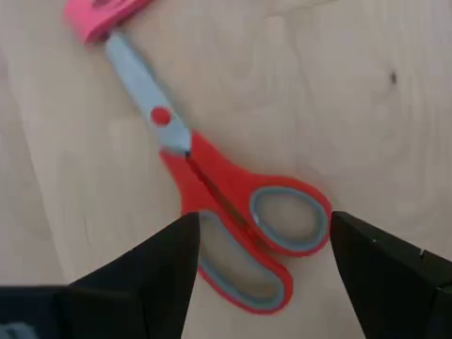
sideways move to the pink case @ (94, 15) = 8 cm to the left
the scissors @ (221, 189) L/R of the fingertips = left
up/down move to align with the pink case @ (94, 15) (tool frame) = 7 cm up
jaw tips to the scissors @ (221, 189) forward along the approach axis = 4 cm
